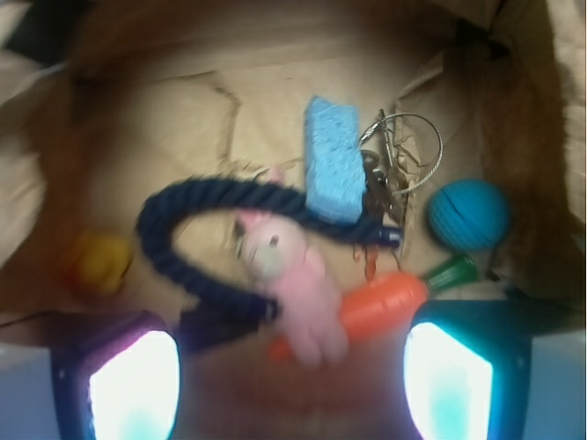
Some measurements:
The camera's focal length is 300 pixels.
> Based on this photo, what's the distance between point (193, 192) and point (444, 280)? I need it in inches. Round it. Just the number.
6
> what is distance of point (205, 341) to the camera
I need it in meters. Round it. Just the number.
0.17
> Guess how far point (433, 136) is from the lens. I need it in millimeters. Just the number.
175
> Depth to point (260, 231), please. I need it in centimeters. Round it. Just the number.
16
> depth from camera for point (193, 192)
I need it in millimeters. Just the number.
160
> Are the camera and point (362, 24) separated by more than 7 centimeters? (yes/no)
Yes.
